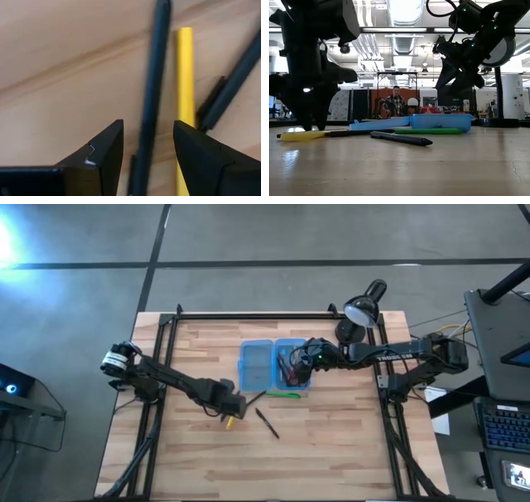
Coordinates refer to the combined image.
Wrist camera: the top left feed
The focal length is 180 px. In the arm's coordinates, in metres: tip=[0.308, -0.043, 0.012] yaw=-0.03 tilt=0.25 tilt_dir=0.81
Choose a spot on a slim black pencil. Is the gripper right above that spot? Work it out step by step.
Slim black pencil: at (154, 77)
Going straight down, the gripper lands at: (142, 118)
Error right in the picture ≈ 0.008 m
Error up in the picture ≈ 0.029 m
Picture right, in the arm's axes = (cos(yaw), sin(yaw)) = (cos(-0.03), sin(-0.03)) = (1.000, -0.030)
Picture up, in the arm's axes = (-sin(yaw), cos(yaw)) = (0.030, 1.000)
Move = error right × picture right + error up × picture up = 0.008 × (1.000, -0.030) + 0.029 × (0.030, 1.000) = (0.009, 0.029) m
Target = tip + move = (0.308, -0.043) + (0.009, 0.029) = (0.317, -0.014) m
Distance to move = √(0.009² + 0.029²) = 0.030 m
Lined up (within 0.02 m)? 0.030 ≥ 0.02, so no
